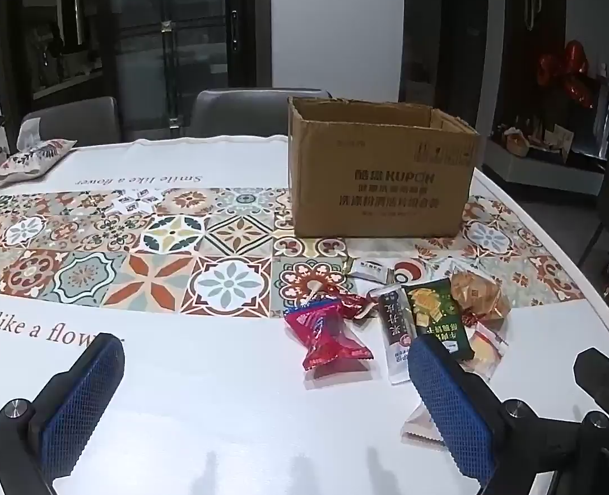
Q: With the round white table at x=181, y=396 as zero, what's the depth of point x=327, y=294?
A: 8.6 cm
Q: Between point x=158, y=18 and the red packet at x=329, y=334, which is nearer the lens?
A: The red packet at x=329, y=334
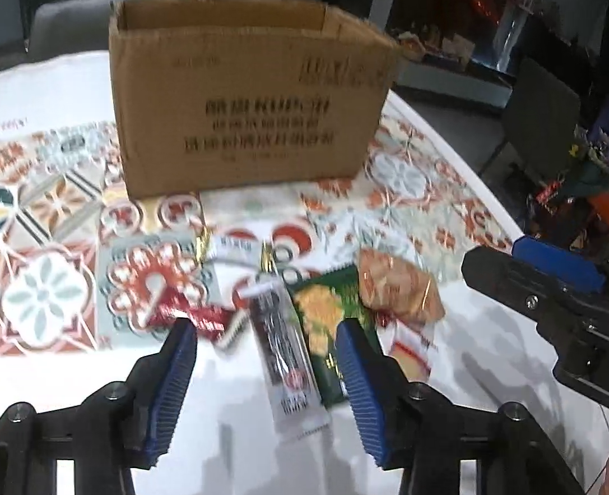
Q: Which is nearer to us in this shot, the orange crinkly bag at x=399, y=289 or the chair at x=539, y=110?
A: The orange crinkly bag
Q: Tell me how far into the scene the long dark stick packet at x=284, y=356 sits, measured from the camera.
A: 20.5 cm
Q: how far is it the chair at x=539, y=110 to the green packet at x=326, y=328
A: 147.3 cm
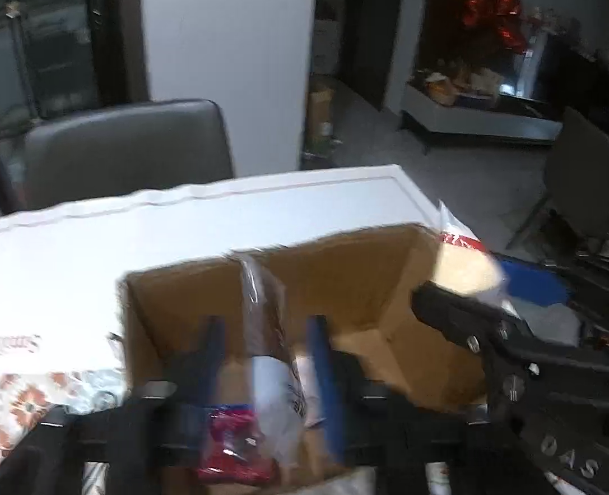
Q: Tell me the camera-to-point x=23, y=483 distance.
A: 3.9 cm
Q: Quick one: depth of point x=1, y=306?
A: 31.1 cm
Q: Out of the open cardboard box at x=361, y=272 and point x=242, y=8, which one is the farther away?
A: Point x=242, y=8
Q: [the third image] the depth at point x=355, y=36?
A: 273.3 cm
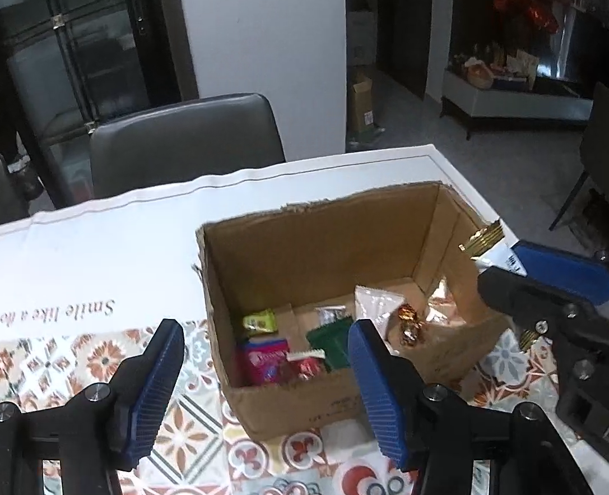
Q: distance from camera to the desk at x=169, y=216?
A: 51.9 cm
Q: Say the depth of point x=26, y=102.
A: 102.7 cm
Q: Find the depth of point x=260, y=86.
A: 123.2 cm
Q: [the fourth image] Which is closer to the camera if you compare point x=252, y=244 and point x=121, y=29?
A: Point x=252, y=244
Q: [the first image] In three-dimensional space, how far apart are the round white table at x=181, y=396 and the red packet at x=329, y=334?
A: 13.1 cm
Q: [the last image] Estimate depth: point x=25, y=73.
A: 93.7 cm
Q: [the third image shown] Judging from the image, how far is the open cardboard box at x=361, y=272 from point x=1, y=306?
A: 43.8 cm
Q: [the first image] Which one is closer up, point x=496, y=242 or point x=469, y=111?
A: Point x=496, y=242
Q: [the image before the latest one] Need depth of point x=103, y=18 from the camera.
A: 84.8 cm
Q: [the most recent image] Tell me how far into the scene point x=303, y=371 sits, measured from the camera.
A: 30.4 cm
